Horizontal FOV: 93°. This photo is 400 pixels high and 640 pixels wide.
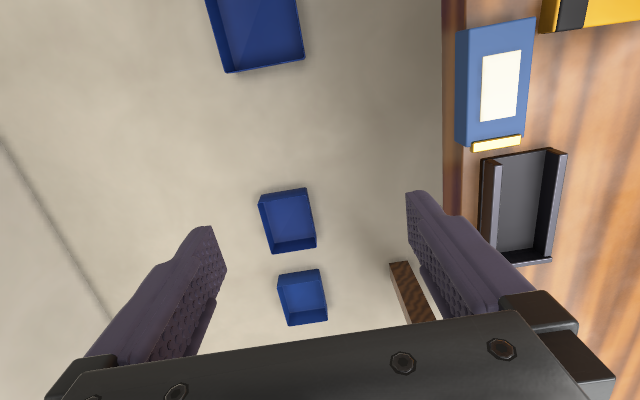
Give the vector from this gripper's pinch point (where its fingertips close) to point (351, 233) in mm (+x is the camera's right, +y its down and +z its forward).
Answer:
(147, 135, 1218)

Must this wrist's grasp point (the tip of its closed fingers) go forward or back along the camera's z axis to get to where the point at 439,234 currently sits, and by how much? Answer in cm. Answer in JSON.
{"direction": "back", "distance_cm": 4.5}

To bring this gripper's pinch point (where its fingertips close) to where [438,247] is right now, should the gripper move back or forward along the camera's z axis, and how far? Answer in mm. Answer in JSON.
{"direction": "back", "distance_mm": 50}

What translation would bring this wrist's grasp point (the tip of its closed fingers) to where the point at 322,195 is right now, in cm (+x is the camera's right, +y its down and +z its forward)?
(1.5, -3.6, 113.8)

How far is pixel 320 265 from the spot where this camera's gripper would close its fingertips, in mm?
1319

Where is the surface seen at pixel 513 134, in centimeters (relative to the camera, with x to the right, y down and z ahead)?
(19.7, -6.7, 30.9)

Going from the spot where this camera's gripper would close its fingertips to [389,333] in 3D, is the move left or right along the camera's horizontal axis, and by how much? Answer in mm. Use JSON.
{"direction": "right", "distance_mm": 18}

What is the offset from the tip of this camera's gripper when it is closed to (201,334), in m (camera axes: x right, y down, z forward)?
(-0.042, 0.035, -0.036)

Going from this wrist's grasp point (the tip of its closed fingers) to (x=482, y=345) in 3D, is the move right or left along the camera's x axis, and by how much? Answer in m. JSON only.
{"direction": "right", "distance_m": 0.034}

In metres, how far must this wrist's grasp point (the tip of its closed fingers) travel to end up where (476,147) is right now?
0.238

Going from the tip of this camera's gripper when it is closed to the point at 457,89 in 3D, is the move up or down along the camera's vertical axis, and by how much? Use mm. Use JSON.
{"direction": "up", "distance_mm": 130}

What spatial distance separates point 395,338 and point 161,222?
1451 millimetres

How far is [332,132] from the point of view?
1182 mm

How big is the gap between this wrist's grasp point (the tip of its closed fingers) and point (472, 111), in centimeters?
23.7

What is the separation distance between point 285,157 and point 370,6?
0.603 metres

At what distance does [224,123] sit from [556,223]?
1077mm

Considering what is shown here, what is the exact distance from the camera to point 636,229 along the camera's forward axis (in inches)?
15.57

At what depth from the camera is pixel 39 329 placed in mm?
1190

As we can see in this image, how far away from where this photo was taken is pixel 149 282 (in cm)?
11.1

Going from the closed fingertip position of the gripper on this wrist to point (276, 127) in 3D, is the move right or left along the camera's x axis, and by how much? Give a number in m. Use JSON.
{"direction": "left", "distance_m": 0.164}
